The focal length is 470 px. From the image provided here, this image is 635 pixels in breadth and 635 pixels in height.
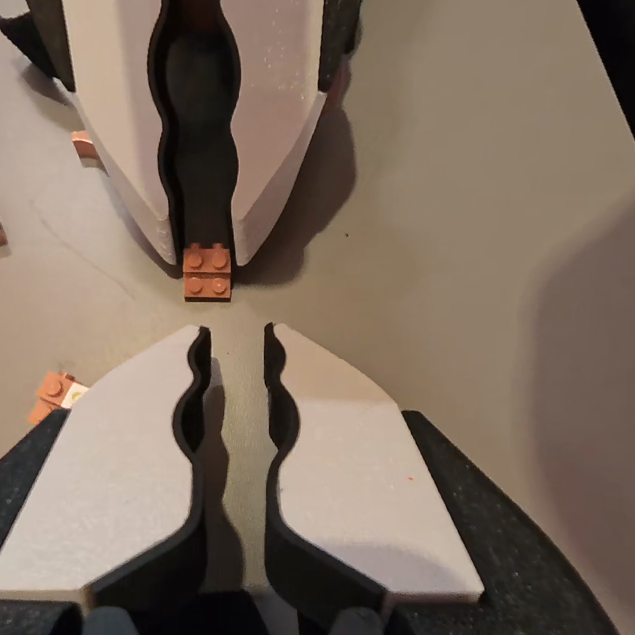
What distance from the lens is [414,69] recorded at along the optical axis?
0.719 ft

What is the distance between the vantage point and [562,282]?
0.627 ft

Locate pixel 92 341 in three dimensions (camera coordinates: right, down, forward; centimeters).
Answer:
(-7.7, 0.9, 14.9)

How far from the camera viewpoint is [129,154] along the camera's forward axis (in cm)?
13.6

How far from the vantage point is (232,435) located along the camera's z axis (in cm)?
14.6

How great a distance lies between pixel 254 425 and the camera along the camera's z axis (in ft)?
0.488

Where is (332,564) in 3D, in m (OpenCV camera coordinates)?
(0.001, 0.034, 0.063)

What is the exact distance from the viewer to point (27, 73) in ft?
0.606

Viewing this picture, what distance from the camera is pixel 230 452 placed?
14.4 cm

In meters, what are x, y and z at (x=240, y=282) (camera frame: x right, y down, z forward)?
(-0.030, -0.011, 0.167)

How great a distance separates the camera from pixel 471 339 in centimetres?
17.6

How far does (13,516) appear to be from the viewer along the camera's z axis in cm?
6.2
